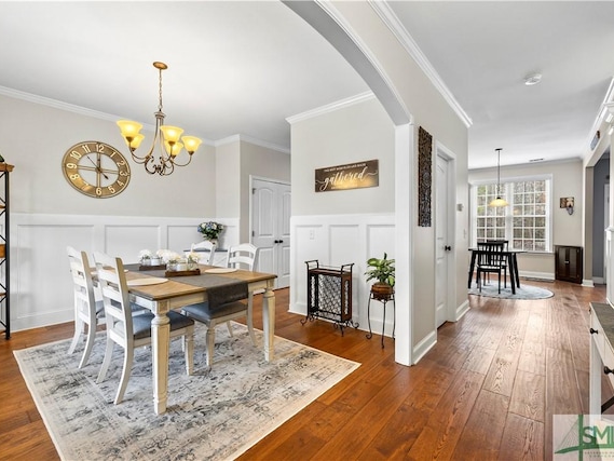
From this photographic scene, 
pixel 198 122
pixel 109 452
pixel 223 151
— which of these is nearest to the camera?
pixel 109 452

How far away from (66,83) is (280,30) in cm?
250

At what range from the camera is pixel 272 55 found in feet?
8.45

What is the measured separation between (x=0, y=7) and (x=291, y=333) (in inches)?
136

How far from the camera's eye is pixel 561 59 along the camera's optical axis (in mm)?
2608

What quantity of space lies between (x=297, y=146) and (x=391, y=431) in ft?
11.0

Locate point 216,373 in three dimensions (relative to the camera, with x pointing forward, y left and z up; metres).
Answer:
(2.35, 0.71, -1.12)

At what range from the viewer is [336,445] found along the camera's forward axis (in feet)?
5.13

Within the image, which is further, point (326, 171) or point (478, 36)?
point (326, 171)

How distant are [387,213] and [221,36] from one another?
7.17 ft

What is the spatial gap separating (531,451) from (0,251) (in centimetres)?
463

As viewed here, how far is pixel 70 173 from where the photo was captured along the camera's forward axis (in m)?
3.78

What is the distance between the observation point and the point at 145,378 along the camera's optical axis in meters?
2.29

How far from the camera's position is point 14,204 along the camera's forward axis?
343cm

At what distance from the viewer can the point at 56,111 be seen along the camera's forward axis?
3.69 metres

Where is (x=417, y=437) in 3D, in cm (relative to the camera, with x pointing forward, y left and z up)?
(160, -61, -114)

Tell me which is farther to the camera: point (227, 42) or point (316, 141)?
point (316, 141)

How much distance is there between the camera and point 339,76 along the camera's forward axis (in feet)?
9.51

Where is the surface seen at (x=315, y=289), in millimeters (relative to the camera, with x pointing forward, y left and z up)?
(3467, -108, -697)

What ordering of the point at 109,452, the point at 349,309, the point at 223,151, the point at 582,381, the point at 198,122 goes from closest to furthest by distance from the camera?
the point at 109,452 < the point at 582,381 < the point at 349,309 < the point at 198,122 < the point at 223,151

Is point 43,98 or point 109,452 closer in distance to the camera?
point 109,452

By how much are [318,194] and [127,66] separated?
7.57ft

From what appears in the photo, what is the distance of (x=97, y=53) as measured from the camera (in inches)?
103
